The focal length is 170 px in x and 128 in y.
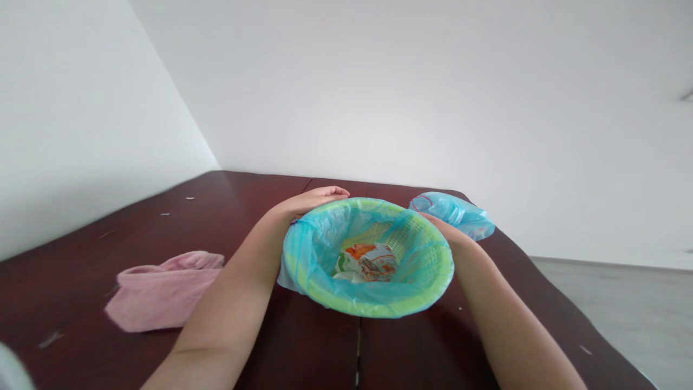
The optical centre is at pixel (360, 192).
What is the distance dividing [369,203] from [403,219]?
86mm

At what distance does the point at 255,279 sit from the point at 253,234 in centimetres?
9.4

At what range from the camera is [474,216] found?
45.5cm

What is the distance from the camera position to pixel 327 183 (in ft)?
2.795

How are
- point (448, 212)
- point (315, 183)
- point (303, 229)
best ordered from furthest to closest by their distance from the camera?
point (315, 183) → point (448, 212) → point (303, 229)

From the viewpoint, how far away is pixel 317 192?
377mm

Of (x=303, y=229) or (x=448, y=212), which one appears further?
(x=448, y=212)

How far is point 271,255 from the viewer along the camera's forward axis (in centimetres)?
30.5

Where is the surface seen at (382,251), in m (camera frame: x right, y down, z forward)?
(0.045, 0.161, 0.345)

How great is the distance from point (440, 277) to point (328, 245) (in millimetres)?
192

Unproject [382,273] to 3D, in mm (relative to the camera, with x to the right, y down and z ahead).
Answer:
(42, 213, 331)

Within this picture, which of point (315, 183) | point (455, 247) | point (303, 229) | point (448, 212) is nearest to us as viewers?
point (303, 229)

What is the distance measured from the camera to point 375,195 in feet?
2.580

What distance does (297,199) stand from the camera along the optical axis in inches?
13.41

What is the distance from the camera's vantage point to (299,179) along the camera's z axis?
861 millimetres

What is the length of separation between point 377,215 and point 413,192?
52.7 centimetres

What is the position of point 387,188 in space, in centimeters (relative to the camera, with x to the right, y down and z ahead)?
(13.2, -2.8, 82.6)

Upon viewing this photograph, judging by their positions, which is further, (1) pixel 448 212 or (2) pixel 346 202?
(1) pixel 448 212

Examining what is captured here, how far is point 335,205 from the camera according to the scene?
360mm

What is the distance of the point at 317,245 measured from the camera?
0.313 m

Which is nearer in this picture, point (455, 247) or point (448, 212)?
point (455, 247)

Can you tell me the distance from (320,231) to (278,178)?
682 millimetres

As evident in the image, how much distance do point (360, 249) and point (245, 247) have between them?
0.205 meters
